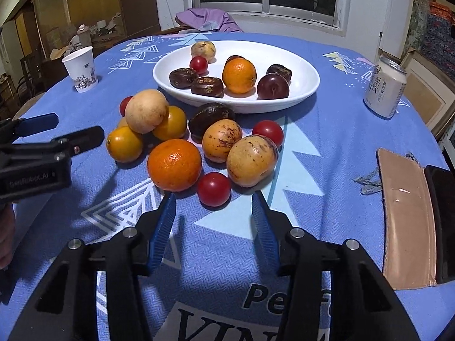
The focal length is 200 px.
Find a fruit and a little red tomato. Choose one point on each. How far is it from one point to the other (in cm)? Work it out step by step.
Fruit: at (174, 164), depth ≈ 14.3 cm
Little red tomato: at (214, 186), depth ≈ 14.1 cm
Difference in the image plane ≈ 3.4 cm
Depth difference = 14.3 − 14.1 = 0.2 cm
Total distance = √(difference in the image plane² + depth difference²) = √(3.4² + 0.2²) = 3.4 cm
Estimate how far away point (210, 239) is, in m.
0.13
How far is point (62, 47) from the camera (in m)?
1.17
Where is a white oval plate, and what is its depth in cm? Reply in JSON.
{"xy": [263, 55], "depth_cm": 34.6}
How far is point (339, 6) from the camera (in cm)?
88.9
